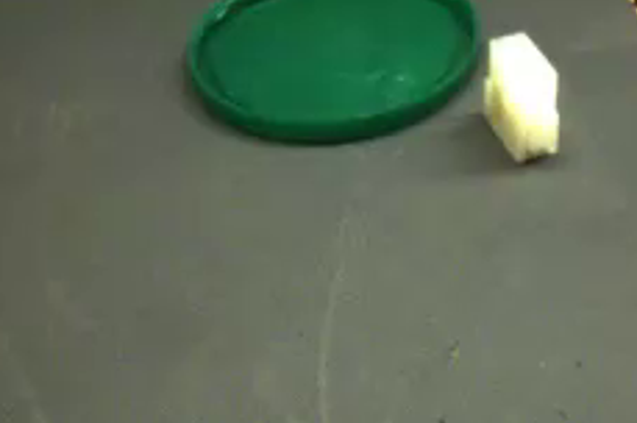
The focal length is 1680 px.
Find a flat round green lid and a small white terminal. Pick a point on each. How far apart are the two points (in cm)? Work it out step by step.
Flat round green lid: pixel (337, 51), depth ≈ 42.8 cm
Small white terminal: pixel (518, 93), depth ≈ 38.0 cm
Offset in the image plane ≈ 4.5 cm
Depth offset = 42.8 - 38.0 = 4.8 cm
Distance = √(offset in the image plane² + depth offset²) = √(4.5² + 4.8²) = 6.6 cm
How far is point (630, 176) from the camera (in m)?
0.384
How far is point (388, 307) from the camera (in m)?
0.357
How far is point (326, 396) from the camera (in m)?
0.339
